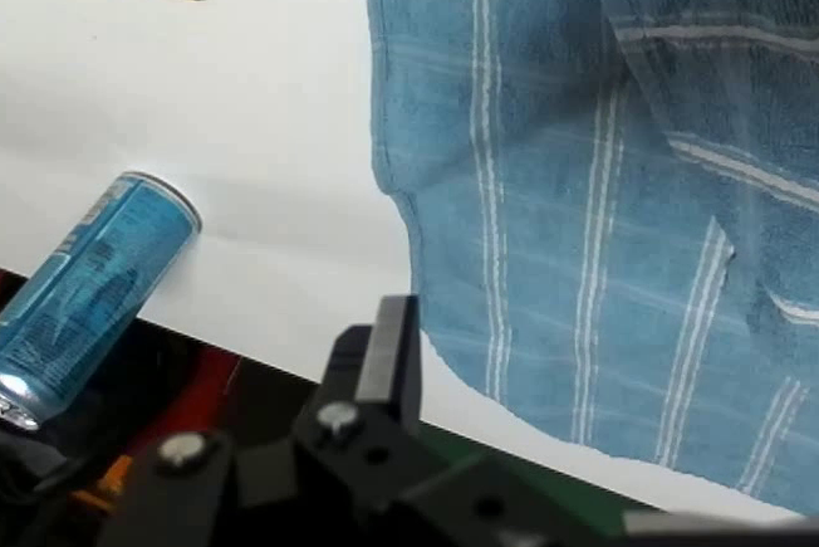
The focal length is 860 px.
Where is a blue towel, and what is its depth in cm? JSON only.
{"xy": [720, 140], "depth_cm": 33.2}
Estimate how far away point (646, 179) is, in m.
0.391
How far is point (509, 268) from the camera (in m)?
0.487
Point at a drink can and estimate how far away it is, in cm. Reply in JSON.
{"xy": [44, 343], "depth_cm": 50.3}
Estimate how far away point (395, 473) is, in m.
0.100
